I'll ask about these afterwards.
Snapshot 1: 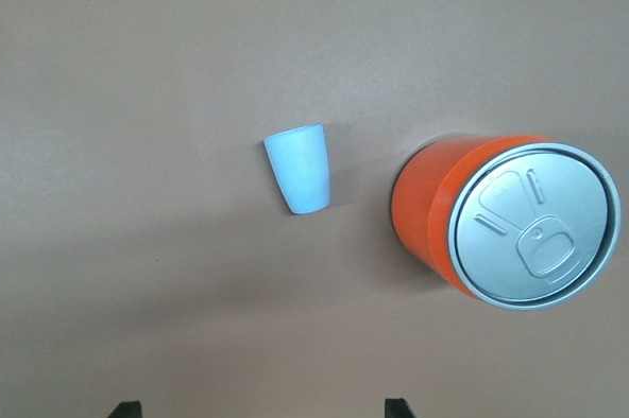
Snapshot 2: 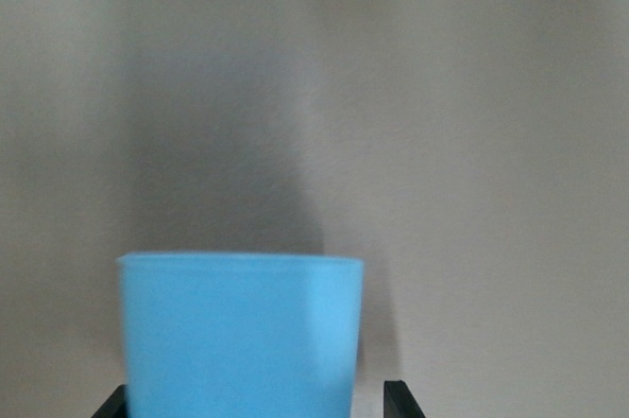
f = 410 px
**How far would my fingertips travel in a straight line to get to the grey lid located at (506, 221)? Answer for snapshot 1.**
328mm

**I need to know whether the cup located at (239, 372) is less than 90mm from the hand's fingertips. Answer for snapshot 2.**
yes

